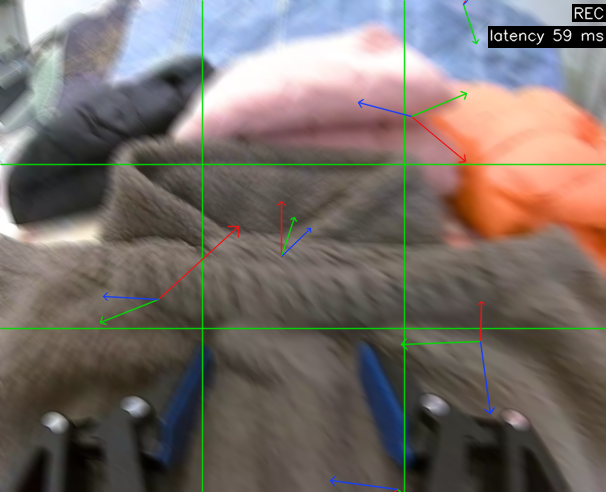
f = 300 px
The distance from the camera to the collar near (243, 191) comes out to 16.8 cm.
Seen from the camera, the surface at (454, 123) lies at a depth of 23.2 cm.
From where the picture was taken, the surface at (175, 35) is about 69.6 cm away.
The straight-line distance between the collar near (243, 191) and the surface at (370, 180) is 7.2 cm.
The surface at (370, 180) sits 15.7 cm from the camera.
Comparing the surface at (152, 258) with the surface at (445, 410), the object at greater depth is the surface at (152, 258).
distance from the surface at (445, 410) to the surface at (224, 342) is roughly 7.8 cm
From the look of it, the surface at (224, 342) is 10.2 cm from the camera.
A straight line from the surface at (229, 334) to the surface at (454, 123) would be 25.7 cm long.
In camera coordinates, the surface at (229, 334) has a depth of 10.3 cm.
